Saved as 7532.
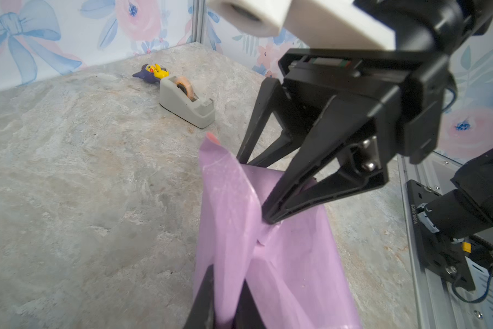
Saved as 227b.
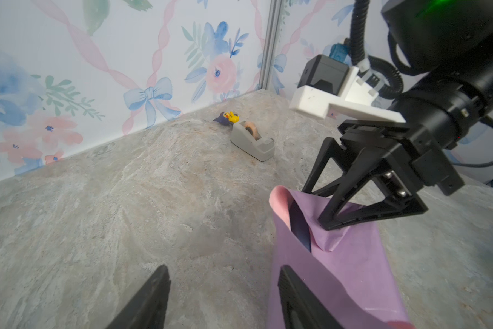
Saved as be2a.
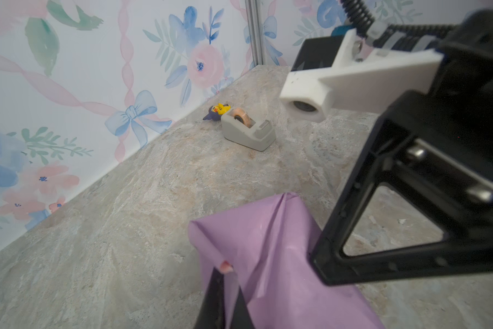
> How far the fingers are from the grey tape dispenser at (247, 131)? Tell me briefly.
The fingertips are 31 centimetres from the grey tape dispenser at (247, 131).
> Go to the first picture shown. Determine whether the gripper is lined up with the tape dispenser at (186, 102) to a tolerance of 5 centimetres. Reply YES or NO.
NO.
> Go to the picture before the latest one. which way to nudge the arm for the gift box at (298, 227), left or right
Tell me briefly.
Right, I think.
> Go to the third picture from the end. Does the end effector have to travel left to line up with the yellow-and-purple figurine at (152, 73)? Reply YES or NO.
YES.
